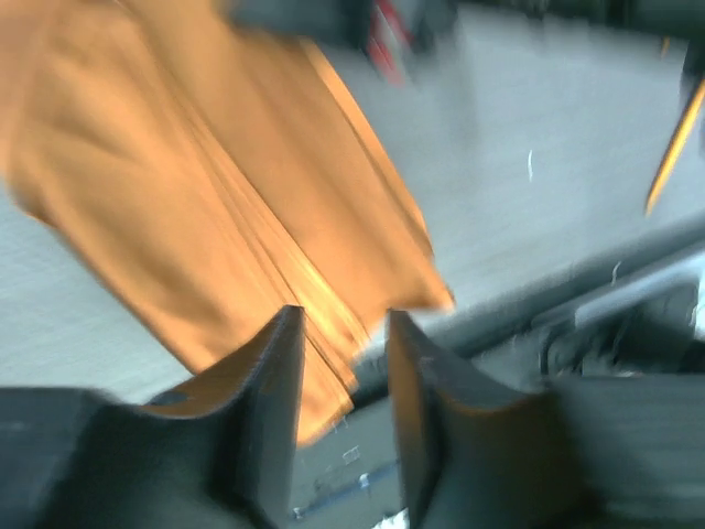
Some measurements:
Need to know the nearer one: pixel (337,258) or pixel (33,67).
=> pixel (33,67)
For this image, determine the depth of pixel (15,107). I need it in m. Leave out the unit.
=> 0.190
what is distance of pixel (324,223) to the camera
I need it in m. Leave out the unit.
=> 0.261
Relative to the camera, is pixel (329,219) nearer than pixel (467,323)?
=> yes
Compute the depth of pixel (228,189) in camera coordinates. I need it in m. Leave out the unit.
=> 0.233
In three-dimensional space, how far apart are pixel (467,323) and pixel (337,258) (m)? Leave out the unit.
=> 0.128
